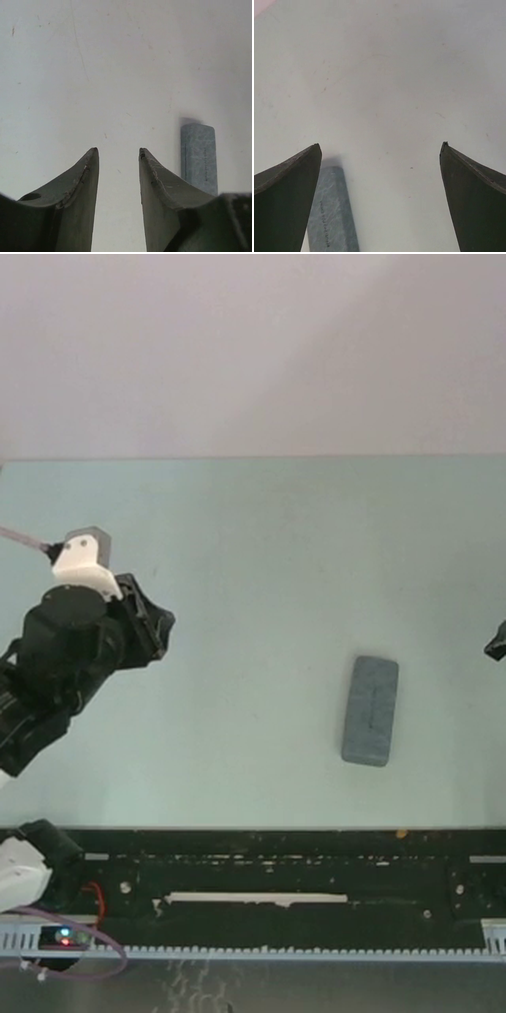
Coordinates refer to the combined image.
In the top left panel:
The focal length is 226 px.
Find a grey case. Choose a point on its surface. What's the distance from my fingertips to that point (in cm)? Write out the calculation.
Where the fingertips would meet: pixel (118, 153), depth ~ 14.9 cm
Grey case: pixel (199, 157), depth ~ 45.1 cm
Ahead = object depth - fingertip depth = 45.1 - 14.9 = 30.2 cm
Right of the fingertips ~ 15.8 cm
Down from the fingertips ~ 4.4 cm
Total distance = sqrt(ahead**2 + right**2 + down**2) = sqrt(30.2**2 + 15.8**2 + 4.4**2) = 34.4 cm
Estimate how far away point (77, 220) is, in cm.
7.6
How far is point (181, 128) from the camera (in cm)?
49.0
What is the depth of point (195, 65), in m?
0.557
